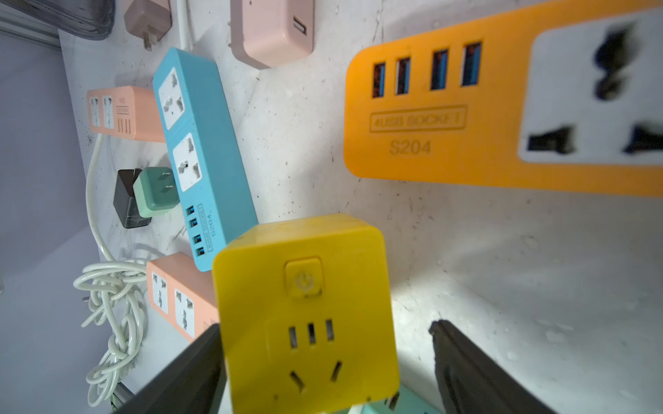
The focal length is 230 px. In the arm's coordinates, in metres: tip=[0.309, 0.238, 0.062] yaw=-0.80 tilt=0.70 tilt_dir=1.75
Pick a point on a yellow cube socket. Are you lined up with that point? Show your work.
Yellow cube socket: pixel (304, 308)
Going straight down, the gripper lands at: (329, 335)
Offset right in the image ~ 0.006 m (measured parallel to the ground, though from here the point appears left of the landing spot)
Offset up in the image ~ 0.022 m
Image right, in the arm's axes = (cos(yaw), sin(yaw)) = (cos(-0.80), sin(-0.80)) = (0.697, -0.717)
Image up, in the arm's axes = (-sin(yaw), cos(yaw)) = (0.717, 0.697)
Move = offset right * image right + offset up * image up = 0.006 * (0.697, -0.717) + 0.022 * (0.717, 0.697) = (0.020, 0.011) m
Goal = tip + move = (0.309, 0.238) + (0.020, 0.011) = (0.329, 0.249) m
Distance to move = sqrt(0.020**2 + 0.011**2) = 0.023 m
Lined up (within 0.02 m)? 0.023 >= 0.02, so no
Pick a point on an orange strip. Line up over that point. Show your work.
Orange strip: pixel (430, 118)
Going straight down, the gripper lands at: (329, 335)
Offset right in the image ~ 0.031 m
Offset up in the image ~ 0.080 m
Image right, in the arm's axes = (cos(yaw), sin(yaw)) = (cos(-0.80), sin(-0.80)) = (0.697, -0.717)
Image up, in the arm's axes = (-sin(yaw), cos(yaw)) = (0.717, 0.697)
Move = offset right * image right + offset up * image up = 0.031 * (0.697, -0.717) + 0.080 * (0.717, 0.697) = (0.079, 0.034) m
Goal = tip + move = (0.309, 0.238) + (0.079, 0.034) = (0.388, 0.272) m
Distance to move = sqrt(0.079**2 + 0.034**2) = 0.086 m
Already lined up (within 0.02 m)? 0.086 >= 0.02, so no
